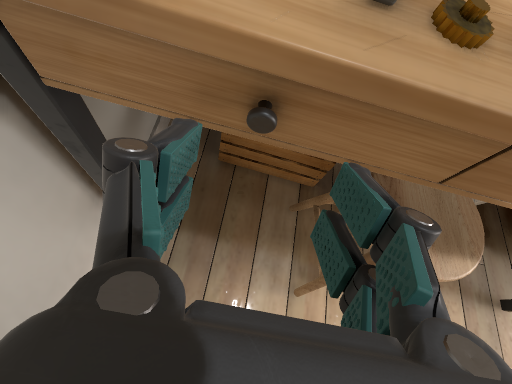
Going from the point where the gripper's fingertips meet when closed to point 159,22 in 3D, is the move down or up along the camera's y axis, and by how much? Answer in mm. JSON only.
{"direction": "up", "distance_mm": 111}

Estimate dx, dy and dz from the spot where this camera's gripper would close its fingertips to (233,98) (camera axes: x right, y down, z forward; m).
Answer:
(-0.024, -0.090, 0.111)

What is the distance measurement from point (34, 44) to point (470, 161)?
42.4 centimetres

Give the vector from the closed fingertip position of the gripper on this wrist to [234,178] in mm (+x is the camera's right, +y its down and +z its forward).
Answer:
(-88, -56, 881)

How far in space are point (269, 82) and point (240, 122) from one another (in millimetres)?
62

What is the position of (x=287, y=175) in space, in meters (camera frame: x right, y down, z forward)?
(0.124, -0.065, 1.008)

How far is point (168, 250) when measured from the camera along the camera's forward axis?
858 mm

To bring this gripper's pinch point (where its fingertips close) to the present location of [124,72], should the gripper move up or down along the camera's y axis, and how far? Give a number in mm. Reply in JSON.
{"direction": "up", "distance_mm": 112}

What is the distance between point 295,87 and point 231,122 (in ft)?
0.269

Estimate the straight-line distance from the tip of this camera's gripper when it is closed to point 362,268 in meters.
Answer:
0.055

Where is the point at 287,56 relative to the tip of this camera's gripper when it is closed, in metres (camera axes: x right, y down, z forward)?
(0.018, -0.093, 0.041)

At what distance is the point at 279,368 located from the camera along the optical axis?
31mm

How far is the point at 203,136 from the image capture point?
1.057 m

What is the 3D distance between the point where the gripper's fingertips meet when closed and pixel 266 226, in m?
0.840

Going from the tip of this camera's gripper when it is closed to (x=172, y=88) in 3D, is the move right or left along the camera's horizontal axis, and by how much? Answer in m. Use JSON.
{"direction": "left", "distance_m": 0.082}

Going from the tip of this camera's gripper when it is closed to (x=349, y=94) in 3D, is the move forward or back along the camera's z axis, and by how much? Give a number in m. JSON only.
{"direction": "forward", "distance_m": 0.060}

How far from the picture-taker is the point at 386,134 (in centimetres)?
24.8

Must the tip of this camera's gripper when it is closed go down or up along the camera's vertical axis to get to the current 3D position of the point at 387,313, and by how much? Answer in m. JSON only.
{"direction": "down", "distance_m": 0.028}

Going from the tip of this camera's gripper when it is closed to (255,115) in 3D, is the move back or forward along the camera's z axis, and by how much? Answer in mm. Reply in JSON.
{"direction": "forward", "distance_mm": 92}

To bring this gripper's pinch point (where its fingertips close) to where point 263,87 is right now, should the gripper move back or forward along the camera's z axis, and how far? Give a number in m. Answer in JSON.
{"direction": "forward", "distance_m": 0.093}
